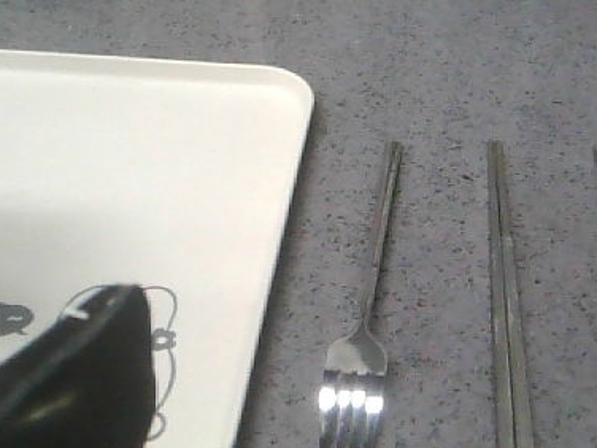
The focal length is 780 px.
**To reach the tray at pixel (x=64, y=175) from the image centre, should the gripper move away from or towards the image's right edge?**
away from

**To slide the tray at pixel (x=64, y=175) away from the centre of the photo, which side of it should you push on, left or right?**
right

